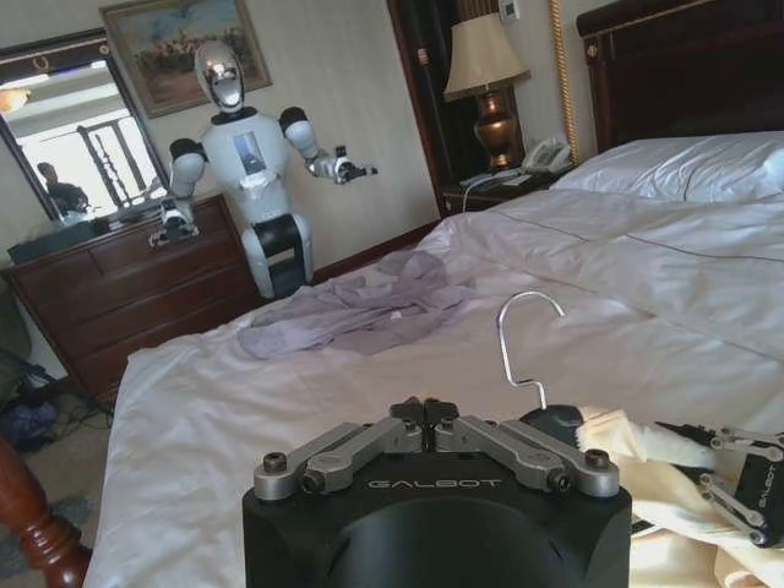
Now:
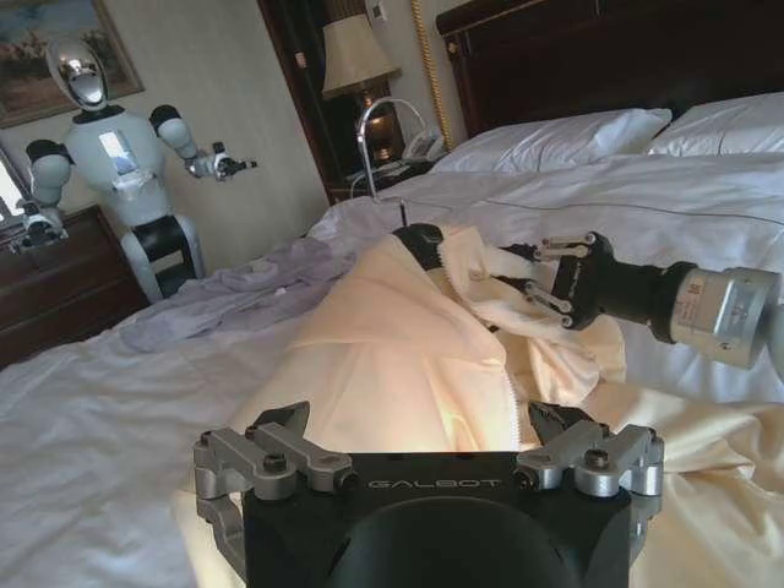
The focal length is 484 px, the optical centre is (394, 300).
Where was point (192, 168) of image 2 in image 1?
[312, 167]
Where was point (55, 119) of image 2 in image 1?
[193, 111]
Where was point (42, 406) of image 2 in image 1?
[165, 401]
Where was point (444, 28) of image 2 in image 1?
[585, 29]
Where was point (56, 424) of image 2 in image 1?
[177, 424]
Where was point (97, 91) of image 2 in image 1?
[235, 94]
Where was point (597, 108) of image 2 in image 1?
[765, 126]
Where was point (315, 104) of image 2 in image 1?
[432, 103]
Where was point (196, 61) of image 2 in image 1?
[322, 57]
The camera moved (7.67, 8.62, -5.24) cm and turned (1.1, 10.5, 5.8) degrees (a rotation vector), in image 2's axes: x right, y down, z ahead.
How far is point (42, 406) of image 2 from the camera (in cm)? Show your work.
In image 1: (165, 401)
Lens distortion: small
With the camera's turn undone = (165, 401) rotated by (-1.1, -10.5, -5.8) degrees = (57, 453)
Disparity in y = 453 − 406 = 47 px
Pixels from centre = 453 − 300 = 153 px
Depth = (focal length × move down − pixels from centre × move ahead) / disparity = (484 × 8.62 − 153 × (-5.24)) / 47 = (4172.08 − (-801.72)) / 47 = 4973.8 / 47 = 105.8 cm
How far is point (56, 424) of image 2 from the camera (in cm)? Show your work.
In image 1: (177, 424)
Lens distortion: small
With the camera's turn undone = (177, 424) rotated by (-1.1, -10.5, -5.8) degrees = (74, 476)
Disparity in y = 476 − 424 = 52 px
Pixels from centre = 476 − 300 = 176 px
Depth = (focal length × move down − pixels from centre × move ahead) / disparity = (484 × 8.62 − 176 × (-5.24)) / 52 = (4172.08 − (-922.24)) / 52 = 5094.32 / 52 = 98.0 cm
